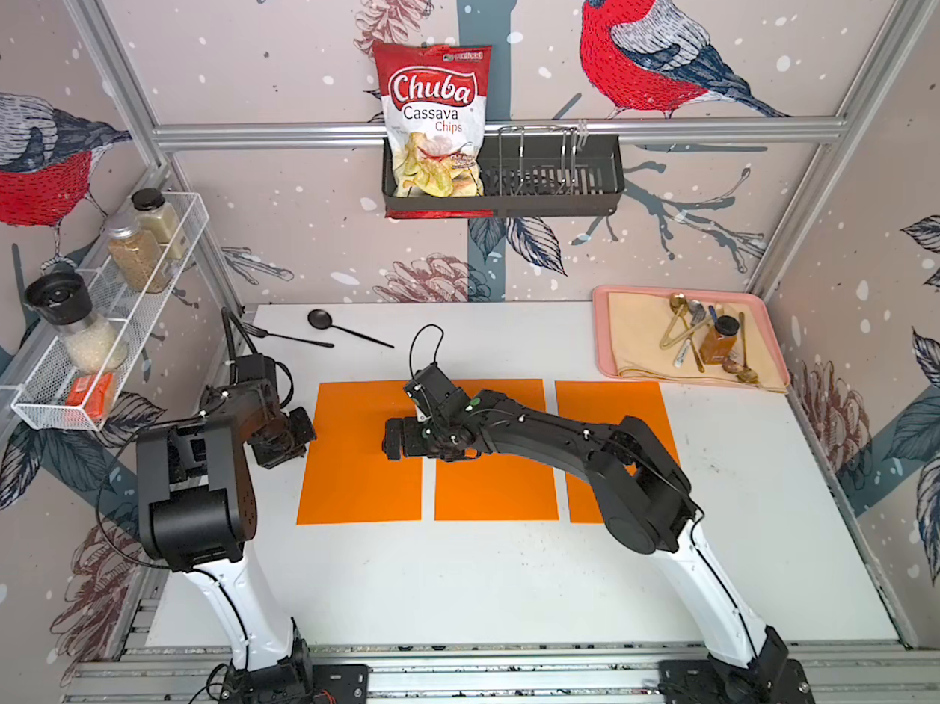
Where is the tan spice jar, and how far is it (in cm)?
(155, 214), 81.5 cm
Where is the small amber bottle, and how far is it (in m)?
(717, 344), 1.069 m
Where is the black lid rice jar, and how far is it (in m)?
(62, 300), 0.643 m
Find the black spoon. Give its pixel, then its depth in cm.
(319, 318), 118.7 cm
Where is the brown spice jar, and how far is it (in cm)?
(134, 252), 76.3 cm
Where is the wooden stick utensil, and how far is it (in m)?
(744, 364), 1.106 m
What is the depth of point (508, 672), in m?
0.776
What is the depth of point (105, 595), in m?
0.835
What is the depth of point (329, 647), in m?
0.808
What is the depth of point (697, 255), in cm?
121.1
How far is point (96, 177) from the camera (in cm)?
83.8
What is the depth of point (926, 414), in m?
0.808
